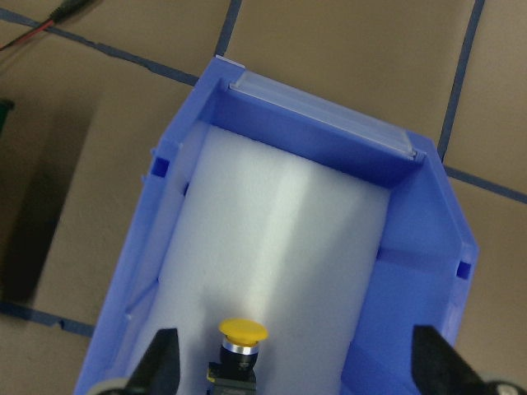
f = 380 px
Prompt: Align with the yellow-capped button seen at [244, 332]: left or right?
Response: Confirmed: left.

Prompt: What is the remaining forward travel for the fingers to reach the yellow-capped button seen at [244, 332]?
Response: About 123 millimetres.

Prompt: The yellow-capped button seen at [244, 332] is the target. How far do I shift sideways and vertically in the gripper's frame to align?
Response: Go 28 millimetres left and 58 millimetres down.

